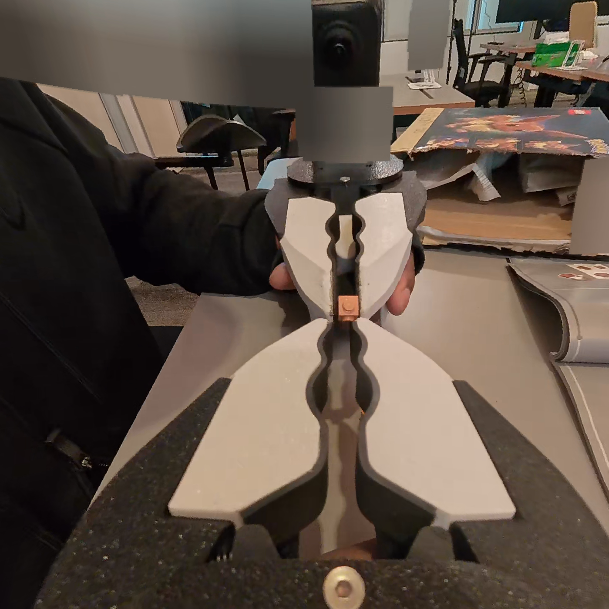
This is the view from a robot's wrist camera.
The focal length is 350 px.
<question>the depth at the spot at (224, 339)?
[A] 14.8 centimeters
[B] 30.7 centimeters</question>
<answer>B</answer>
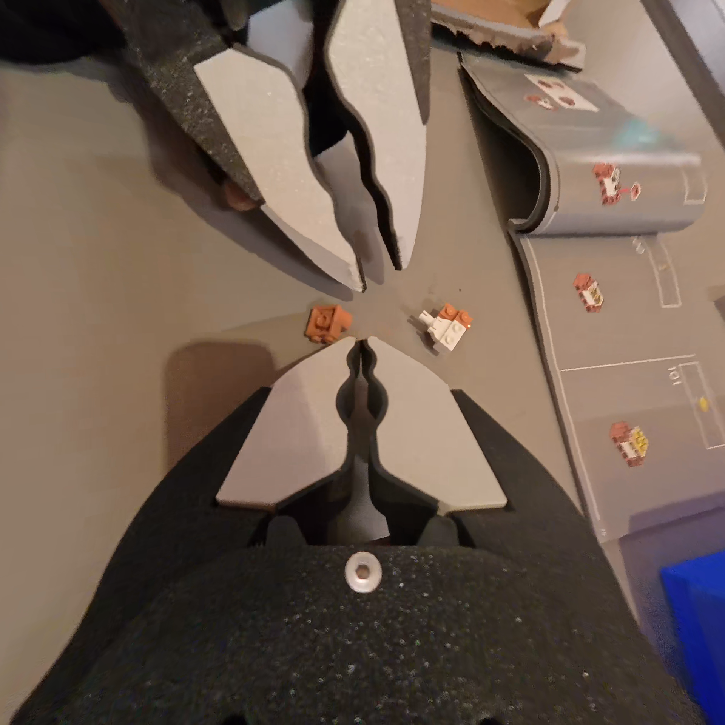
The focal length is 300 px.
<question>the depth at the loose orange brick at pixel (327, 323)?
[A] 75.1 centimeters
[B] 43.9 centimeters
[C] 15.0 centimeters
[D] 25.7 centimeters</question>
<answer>C</answer>
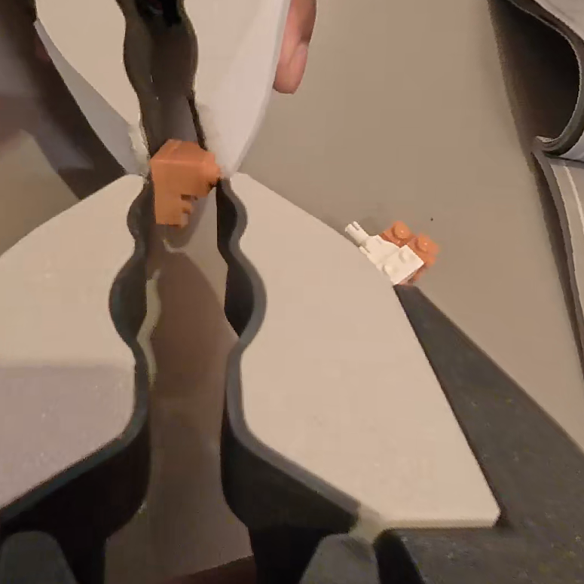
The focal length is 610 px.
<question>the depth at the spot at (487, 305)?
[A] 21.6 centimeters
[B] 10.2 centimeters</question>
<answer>A</answer>
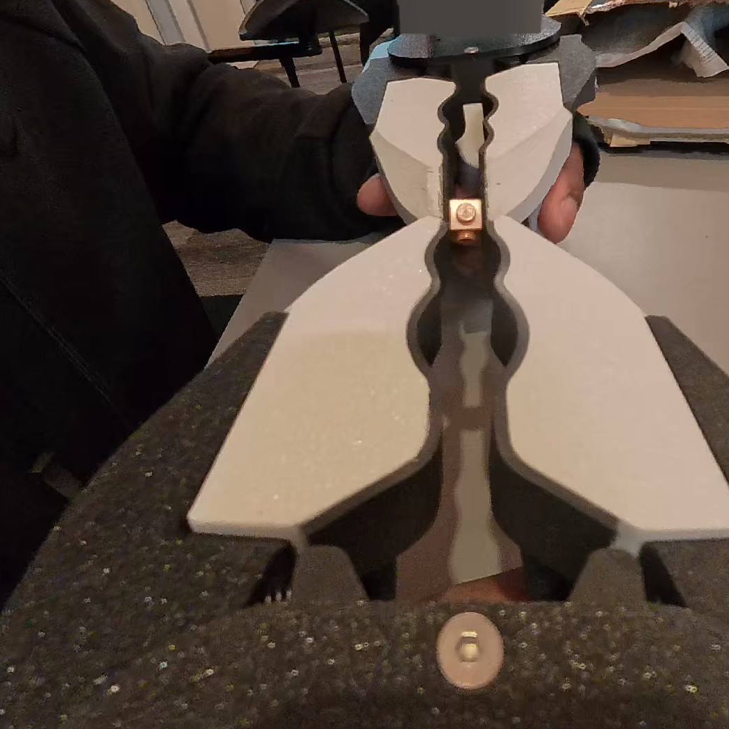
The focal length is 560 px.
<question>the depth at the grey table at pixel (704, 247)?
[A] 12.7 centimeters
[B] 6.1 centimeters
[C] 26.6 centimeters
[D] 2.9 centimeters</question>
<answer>C</answer>
